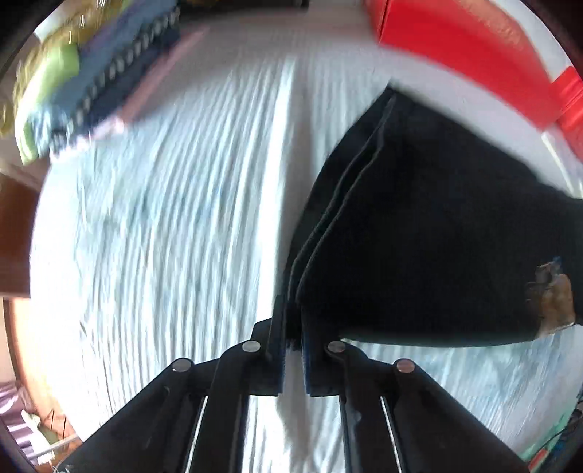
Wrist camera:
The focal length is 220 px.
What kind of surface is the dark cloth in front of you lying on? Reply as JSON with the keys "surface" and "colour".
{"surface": "fabric-covered", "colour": "white"}
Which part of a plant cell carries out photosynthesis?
The chloroplast
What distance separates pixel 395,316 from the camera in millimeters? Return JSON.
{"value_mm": 138}
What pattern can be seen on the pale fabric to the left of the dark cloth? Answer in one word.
Stripes
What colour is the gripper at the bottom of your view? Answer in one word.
Black
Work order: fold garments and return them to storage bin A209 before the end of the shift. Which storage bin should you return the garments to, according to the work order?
Bin A209
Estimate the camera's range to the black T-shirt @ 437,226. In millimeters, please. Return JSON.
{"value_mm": 151}
